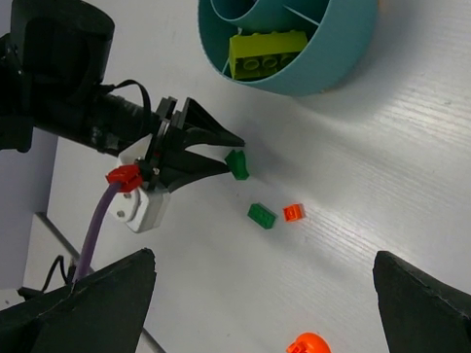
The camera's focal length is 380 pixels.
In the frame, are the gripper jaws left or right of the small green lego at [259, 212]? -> Right.
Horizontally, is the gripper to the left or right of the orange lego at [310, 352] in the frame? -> Left.
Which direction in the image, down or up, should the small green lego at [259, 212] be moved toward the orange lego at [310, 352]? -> Down.
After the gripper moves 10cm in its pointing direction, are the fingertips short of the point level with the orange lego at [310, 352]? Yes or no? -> No.
